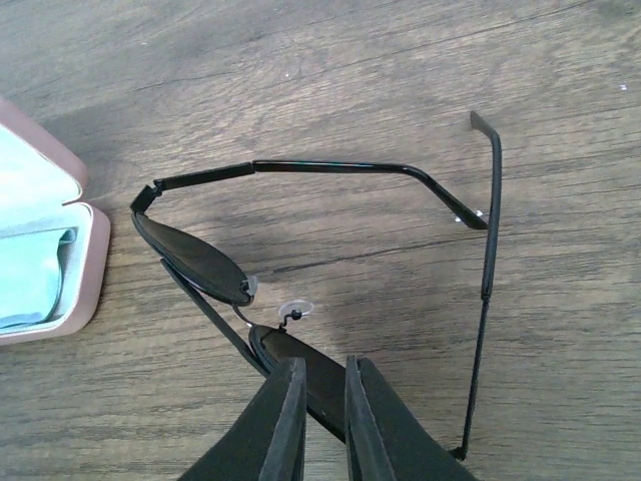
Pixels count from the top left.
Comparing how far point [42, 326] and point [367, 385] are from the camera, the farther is point [42, 326].
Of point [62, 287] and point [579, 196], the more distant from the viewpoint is point [62, 287].
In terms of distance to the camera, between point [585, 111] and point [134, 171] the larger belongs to point [134, 171].
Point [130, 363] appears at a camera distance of 7.0 inches.
